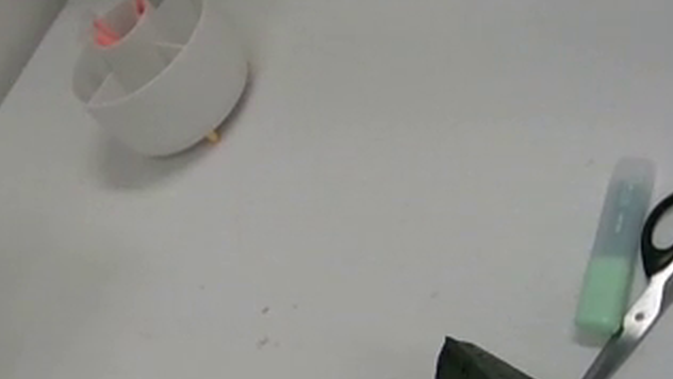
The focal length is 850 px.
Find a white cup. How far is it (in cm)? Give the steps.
Location: (167, 84)
Edge pixels: (104, 128), (219, 13)
Size in the image = √((219 - 104)² + (128 - 13)²) = 163 px
Physical size ≈ 13.8 cm
Distance from the camera = focal length × physical size / size in the image = 850 × 13.8 / 163 = 72.0 cm
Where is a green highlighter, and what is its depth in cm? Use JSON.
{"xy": [608, 282], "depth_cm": 47.0}
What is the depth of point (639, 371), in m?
0.446
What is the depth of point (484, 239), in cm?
54.5
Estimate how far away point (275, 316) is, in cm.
60.7
